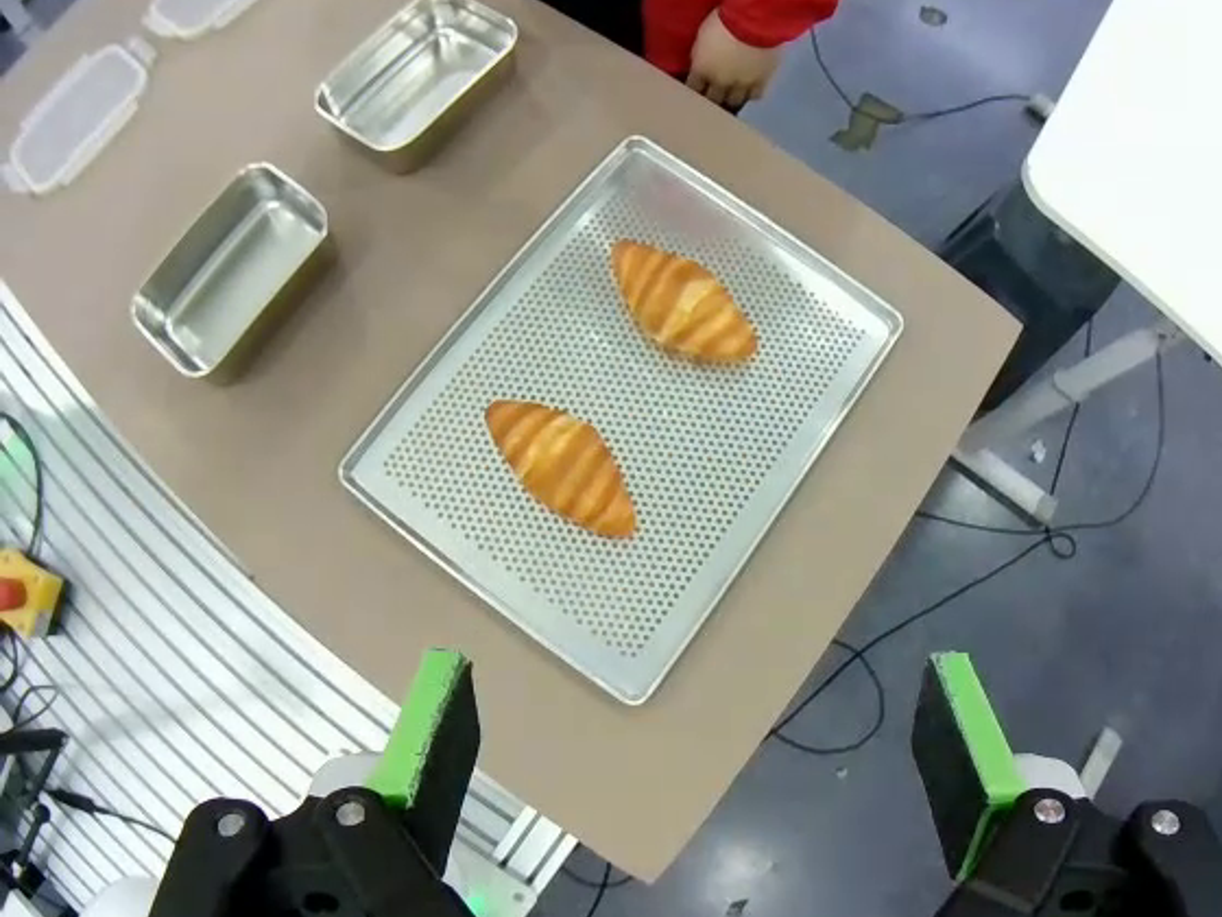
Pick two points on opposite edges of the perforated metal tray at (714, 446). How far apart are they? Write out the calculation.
Real span ~ 30.9 cm
Endpoints: (476, 302), (773, 516)
Span in pixels = sqrt((773 - 476)**2 + (516 - 302)**2) = 366 px
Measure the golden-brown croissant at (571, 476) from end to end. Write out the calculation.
Real span ~ 12.5 cm
Endpoints: (522, 402), (611, 536)
Span in pixels = sqrt((611 - 522)**2 + (536 - 402)**2) = 161 px
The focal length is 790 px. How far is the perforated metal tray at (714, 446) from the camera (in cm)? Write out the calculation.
Distance = focal length * real span / span in pixels = 790 * 30.9 / 366 = 66.7 cm
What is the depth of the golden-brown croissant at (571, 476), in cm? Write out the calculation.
Distance = focal length * real span / span in pixels = 790 * 12.5 / 161 = 61.3 cm
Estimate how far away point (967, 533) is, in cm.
161.6
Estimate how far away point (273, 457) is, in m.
0.60
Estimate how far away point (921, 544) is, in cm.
160.1
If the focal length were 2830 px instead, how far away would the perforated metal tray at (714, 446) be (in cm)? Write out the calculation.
Distance = focal length * real span / span in pixels = 2830 * 30.9 / 366 = 238.9 cm
